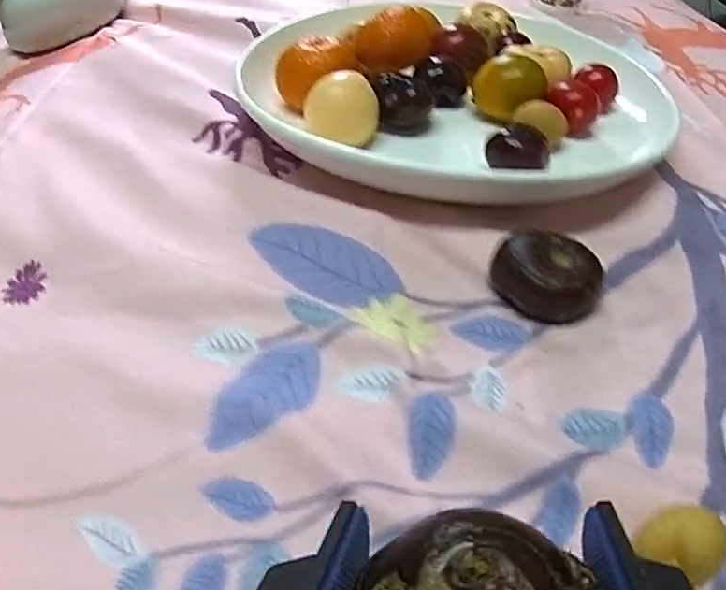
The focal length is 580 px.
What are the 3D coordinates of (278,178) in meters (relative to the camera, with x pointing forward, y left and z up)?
(0.277, 0.042, 0.057)

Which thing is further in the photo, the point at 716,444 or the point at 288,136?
the point at 288,136

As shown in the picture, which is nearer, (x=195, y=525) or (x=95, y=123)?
(x=195, y=525)

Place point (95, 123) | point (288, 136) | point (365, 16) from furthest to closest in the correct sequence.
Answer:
point (365, 16) → point (95, 123) → point (288, 136)

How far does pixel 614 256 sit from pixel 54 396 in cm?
23.9

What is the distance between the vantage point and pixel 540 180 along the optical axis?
22.4cm

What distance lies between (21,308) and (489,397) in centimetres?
20.2

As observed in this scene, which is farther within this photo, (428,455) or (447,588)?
(428,455)

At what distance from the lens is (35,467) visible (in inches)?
6.64

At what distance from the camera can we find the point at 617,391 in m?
0.185

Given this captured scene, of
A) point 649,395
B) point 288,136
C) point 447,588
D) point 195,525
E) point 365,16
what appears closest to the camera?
point 447,588

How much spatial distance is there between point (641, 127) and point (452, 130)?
11.4 cm

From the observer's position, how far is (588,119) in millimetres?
295

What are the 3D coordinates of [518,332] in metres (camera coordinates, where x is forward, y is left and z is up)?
(0.206, -0.057, -0.013)

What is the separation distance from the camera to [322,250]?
0.241m

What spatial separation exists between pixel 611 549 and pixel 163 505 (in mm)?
128

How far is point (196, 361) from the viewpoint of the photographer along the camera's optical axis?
0.199 meters

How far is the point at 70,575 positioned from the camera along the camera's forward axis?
0.142 meters

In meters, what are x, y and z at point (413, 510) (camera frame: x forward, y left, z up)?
(0.156, -0.013, -0.061)

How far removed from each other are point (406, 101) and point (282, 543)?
0.723ft

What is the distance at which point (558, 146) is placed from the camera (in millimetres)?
298

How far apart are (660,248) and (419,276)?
0.386ft

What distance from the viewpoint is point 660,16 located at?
0.512 meters
